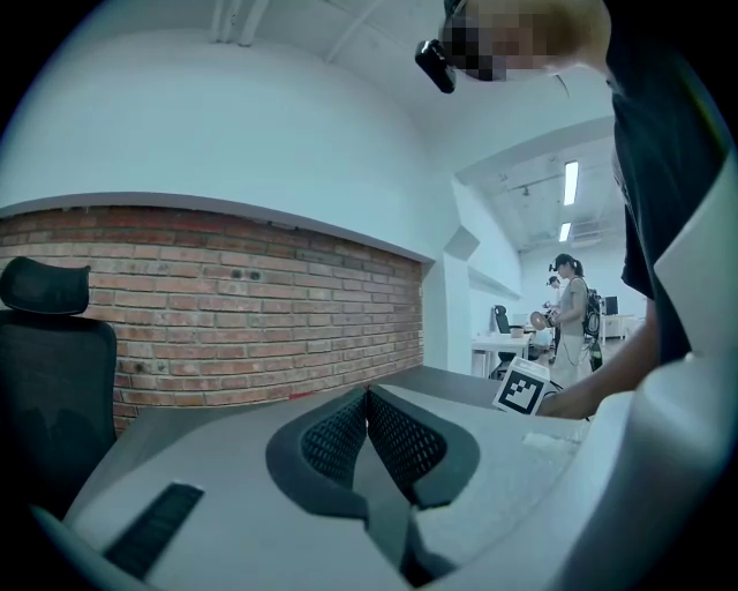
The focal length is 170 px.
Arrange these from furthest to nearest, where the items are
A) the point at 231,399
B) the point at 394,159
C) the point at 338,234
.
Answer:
the point at 394,159
the point at 338,234
the point at 231,399

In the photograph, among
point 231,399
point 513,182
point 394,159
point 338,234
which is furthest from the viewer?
point 513,182

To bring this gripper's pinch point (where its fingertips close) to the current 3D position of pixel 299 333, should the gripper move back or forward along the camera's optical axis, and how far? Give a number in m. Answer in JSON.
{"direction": "forward", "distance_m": 0.607}

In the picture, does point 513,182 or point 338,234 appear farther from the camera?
point 513,182

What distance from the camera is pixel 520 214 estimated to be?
9.172 feet

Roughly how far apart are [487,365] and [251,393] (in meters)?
2.48

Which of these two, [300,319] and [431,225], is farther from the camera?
[431,225]

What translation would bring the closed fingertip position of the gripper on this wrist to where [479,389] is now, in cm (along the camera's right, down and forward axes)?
(42.7, 30.9, 46.0)

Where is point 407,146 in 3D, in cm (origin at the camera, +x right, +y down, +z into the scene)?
(32.6, -126.0, 115.9)

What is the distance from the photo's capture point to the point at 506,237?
3.29 meters

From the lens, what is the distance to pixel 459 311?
1.23 meters

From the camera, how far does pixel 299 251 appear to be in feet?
2.45

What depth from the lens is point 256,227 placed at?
0.64m

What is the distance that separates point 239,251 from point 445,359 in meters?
1.31

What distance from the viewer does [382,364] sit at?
0.98m

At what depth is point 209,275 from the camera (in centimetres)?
51.6

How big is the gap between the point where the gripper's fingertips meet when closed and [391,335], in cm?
96.2

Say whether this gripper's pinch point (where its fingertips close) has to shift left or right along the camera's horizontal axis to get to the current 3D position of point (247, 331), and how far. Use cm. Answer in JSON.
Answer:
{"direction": "left", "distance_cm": 47.7}

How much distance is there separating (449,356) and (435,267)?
2.070ft

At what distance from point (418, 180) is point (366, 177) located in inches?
21.84

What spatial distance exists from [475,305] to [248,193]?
7.906 feet

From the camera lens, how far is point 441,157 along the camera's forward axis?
48.07 inches

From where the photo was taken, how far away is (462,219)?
1065mm

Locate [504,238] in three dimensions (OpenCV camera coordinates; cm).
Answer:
(293.9, -127.9, 309.5)

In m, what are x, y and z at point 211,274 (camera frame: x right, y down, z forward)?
(-0.589, -0.088, 0.522)

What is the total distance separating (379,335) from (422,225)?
31.03 inches

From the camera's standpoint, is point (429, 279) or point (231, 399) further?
point (429, 279)
